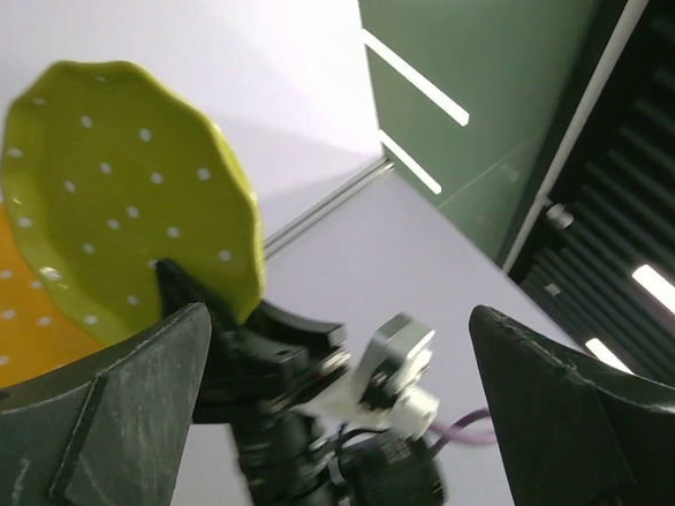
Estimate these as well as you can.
- please estimate depth for point x=53, y=107
I need it in inches. Leave out the unit.
= 11.0
- Let me know the depth of point x=457, y=17. I need it in inches. Leave out the unit.
= 42.8
- From where this photo was taken, how far away is point x=379, y=425? I need it in inches. Leave out the unit.
= 10.3
- Is point x=526, y=374 in excess of 1.7 inches from the lens? Return a boolean.
= true
- What's the straight distance from point x=599, y=478 over to point x=346, y=186? I need it in inches. Leave out the unit.
= 38.2
- What distance separates point x=346, y=186 from the camera? I need it in inches. Leave out the unit.
= 40.4
